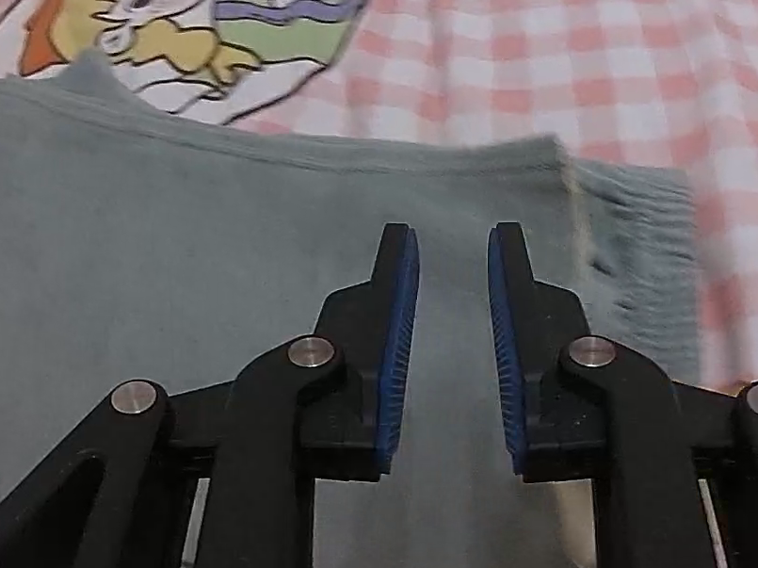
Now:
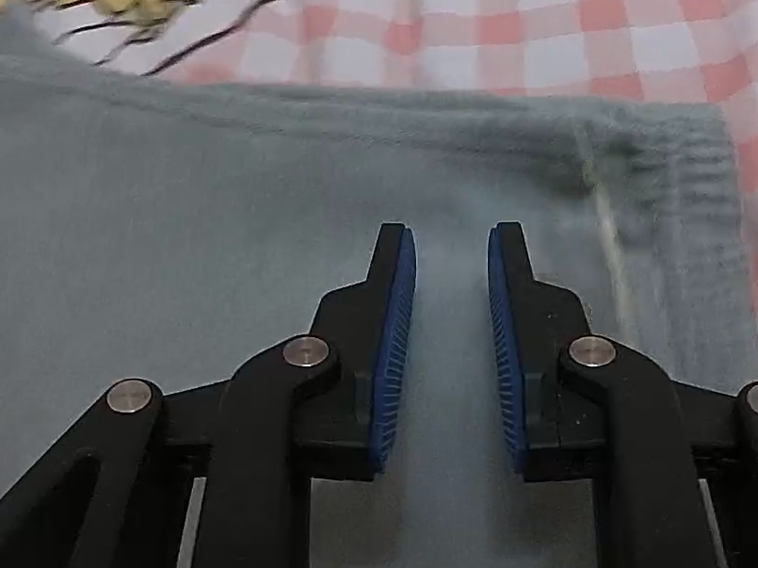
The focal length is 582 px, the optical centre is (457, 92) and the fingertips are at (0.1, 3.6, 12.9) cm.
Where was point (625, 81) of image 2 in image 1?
[609, 147]
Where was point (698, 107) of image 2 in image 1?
[665, 170]
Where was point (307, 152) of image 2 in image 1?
[344, 185]
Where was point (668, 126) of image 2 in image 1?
[640, 182]
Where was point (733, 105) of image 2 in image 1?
[695, 168]
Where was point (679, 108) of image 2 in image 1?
[650, 169]
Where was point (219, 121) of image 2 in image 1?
[274, 161]
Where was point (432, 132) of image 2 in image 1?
[443, 166]
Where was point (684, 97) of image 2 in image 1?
[655, 162]
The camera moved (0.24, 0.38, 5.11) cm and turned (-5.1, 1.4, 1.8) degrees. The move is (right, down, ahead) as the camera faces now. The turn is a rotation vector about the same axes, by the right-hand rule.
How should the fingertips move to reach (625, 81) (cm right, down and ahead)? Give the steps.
Match in image 1: (609, 147)
Lens distortion: small
Corrected for the turn = (609, 147) rotated by (5.1, -1.4, -1.8) degrees = (594, 90)
Parallax in x = 594 - 625 = -31 px
Pixels from centre = 594 - 457 = 137 px
Depth = (focal length * move right - pixels from centre * move ahead) / parallax = (582 * 0.24 - 137 * 5.11) / (-31) = (139.68 - 700.07) / (-31) = -560.39 / (-31) = 18.1 cm
Right of the camera ≈ 5.4 cm
Down from the camera ≈ -0.3 cm
From the fingertips = (right, down, depth) - fingertips = (5.4, -0.3, 18.1) - (0.1, 3.6, 12.9) = (5.3, -3.9, 5.2) cm
Between the fingers? no
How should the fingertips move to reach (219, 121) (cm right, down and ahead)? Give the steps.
Match in image 1: (274, 161)
Lens distortion: too large to triangulate
Estimated depth ≈ 16.1 cm
Right of the camera ≈ -7.0 cm
Down from the camera ≈ 0.9 cm
From the fingertips = (right, down, depth) - fingertips = (-7.0, 0.9, 16.1) - (0.1, 3.6, 12.9) = (-7.1, -2.7, 3.2) cm
Between the fingers? no
